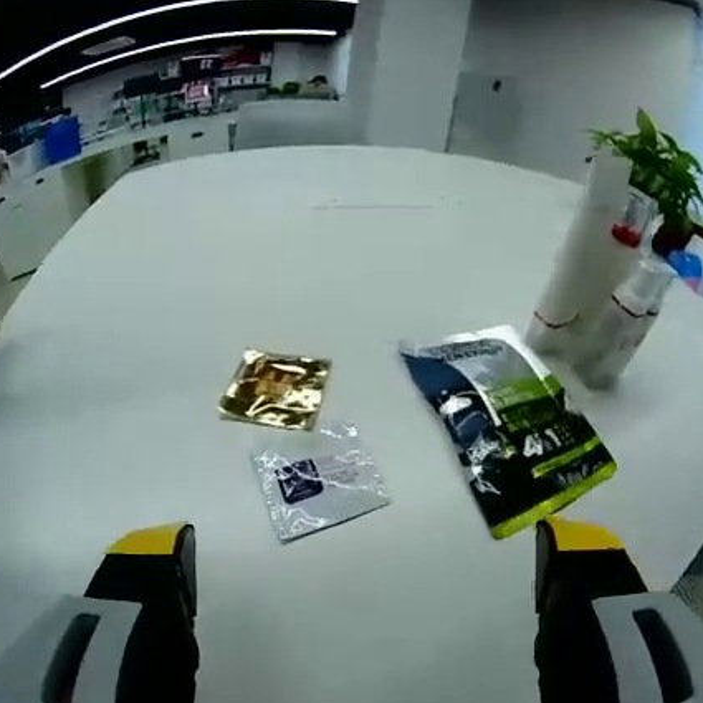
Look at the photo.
To fit around the gold packet at (275, 389), the fingers should spread 6 centimeters.
The gold packet at (275, 389) lies at roughly 23 centimeters from the camera.
